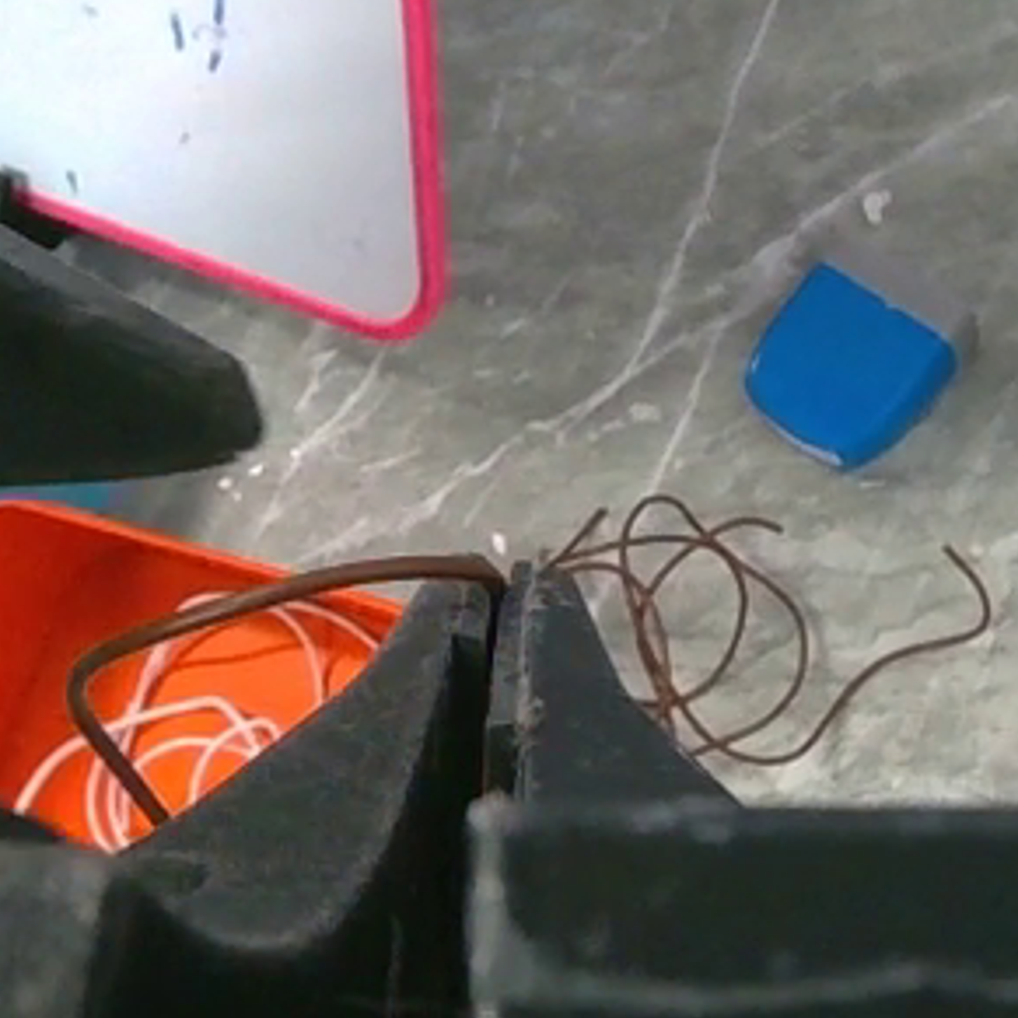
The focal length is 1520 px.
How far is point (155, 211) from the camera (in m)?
0.45
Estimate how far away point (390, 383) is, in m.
0.46
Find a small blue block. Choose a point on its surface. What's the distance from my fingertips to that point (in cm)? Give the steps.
Where the fingertips would meet: pixel (510, 600), depth ≈ 14.9 cm
Small blue block: pixel (855, 362), depth ≈ 38.8 cm
Forward = object depth − fingertip depth = 38.8 − 14.9 = 23.9 cm
Right of the fingertips ≈ 7.9 cm
Down from the fingertips ≈ -3.1 cm
Straight-line distance = √(forward² + right² + down²) = √(23.9² + 7.9² + (-3.1)²) = 25.4 cm
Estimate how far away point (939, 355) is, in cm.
38.3
